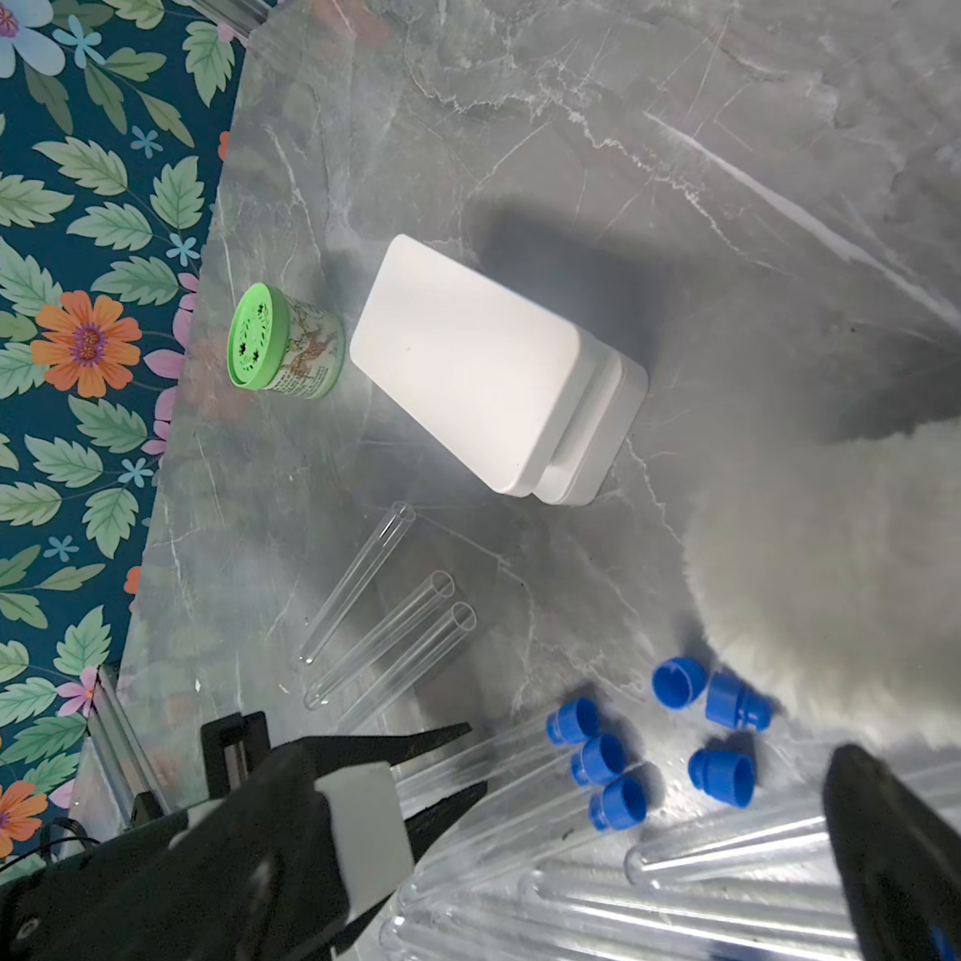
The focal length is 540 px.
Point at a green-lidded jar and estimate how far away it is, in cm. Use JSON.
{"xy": [285, 335], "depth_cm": 35.3}
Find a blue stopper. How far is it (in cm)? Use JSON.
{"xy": [718, 771], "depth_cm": 18.3}
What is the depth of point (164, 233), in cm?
60.9
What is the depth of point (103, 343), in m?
0.593
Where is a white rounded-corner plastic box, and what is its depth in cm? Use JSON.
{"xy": [526, 396], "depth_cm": 20.2}
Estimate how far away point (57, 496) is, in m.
0.594
